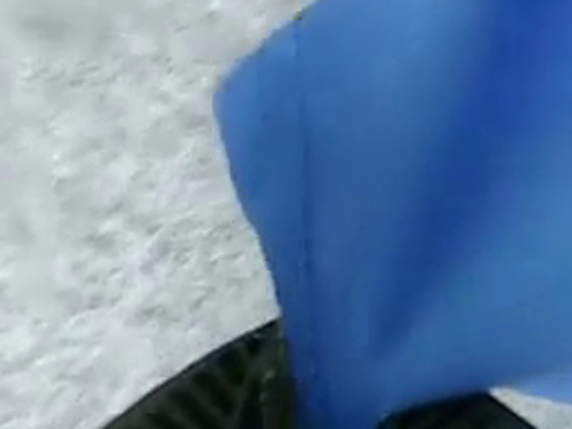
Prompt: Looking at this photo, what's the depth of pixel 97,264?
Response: Approximately 0.192 metres

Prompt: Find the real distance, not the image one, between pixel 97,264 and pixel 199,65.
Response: Approximately 0.046 metres

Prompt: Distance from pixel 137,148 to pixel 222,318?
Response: Approximately 0.043 metres

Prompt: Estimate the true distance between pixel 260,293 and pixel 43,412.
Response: Approximately 0.051 metres

